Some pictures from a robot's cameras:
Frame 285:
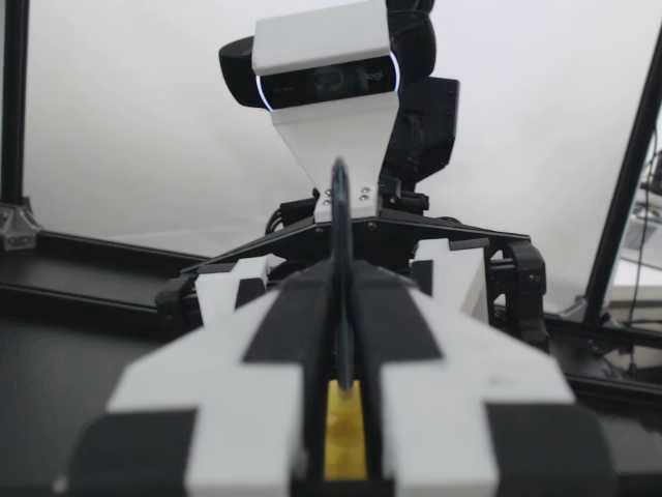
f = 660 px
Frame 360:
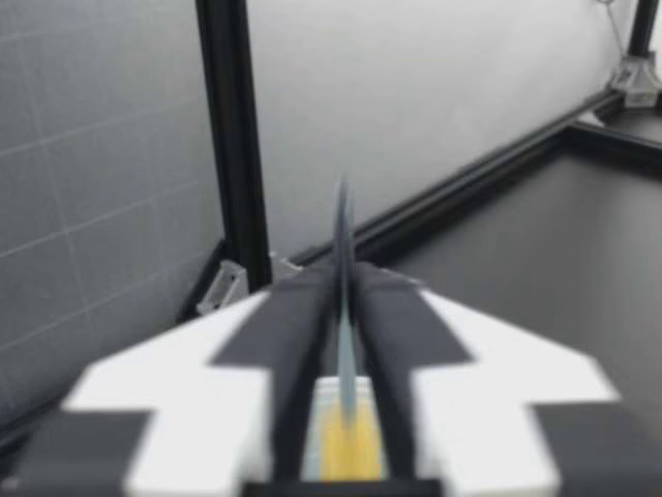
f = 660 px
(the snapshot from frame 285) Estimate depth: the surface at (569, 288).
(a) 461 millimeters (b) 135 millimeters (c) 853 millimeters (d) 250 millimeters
c

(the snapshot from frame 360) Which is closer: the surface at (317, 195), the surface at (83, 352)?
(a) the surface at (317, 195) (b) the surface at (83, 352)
b

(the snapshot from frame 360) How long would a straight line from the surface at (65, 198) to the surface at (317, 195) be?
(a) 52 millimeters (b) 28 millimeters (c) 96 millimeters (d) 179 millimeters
d

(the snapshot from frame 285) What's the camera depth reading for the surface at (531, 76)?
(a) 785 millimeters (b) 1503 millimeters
a

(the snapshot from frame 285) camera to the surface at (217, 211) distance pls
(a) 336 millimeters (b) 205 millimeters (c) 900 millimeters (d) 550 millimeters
c

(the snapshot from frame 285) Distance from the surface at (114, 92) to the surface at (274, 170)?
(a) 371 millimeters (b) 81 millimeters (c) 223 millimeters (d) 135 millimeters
c

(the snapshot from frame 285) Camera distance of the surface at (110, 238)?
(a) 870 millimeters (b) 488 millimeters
a

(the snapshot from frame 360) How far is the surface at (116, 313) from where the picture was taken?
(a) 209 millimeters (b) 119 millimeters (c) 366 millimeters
c

